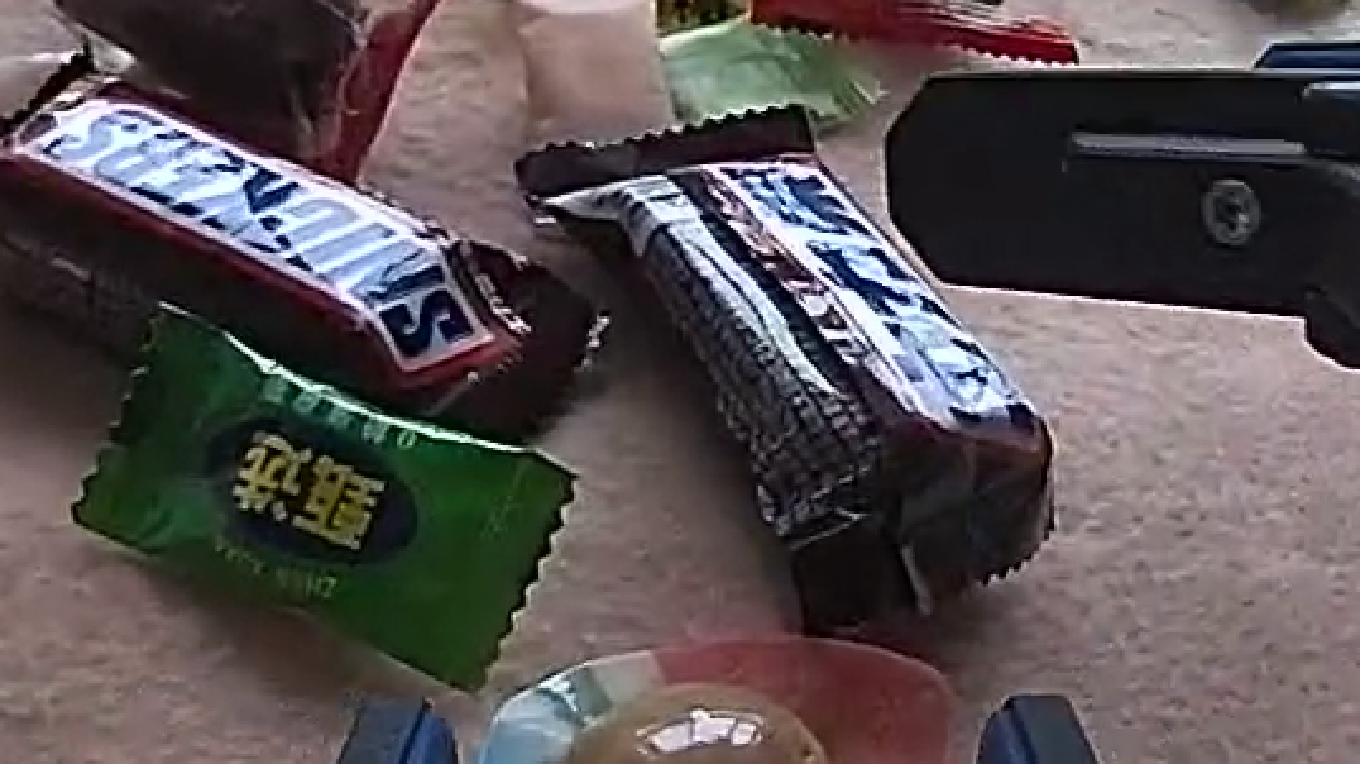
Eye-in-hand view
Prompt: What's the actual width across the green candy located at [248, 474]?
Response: 2.2 cm

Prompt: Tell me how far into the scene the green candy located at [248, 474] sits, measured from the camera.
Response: 15.1 cm

